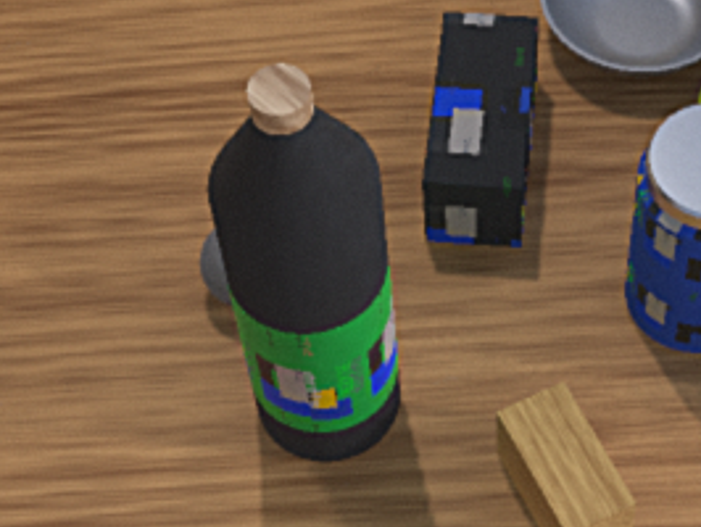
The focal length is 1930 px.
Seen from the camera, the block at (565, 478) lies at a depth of 1.08 m.
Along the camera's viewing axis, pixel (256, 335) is 1.04 m out.
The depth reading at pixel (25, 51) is 1.33 m.
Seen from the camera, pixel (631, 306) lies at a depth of 1.18 m.
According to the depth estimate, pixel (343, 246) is 0.96 m from the camera.
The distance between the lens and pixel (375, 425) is 1.13 m.
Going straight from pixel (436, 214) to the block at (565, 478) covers 0.21 m.
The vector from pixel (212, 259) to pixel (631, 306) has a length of 0.26 m.
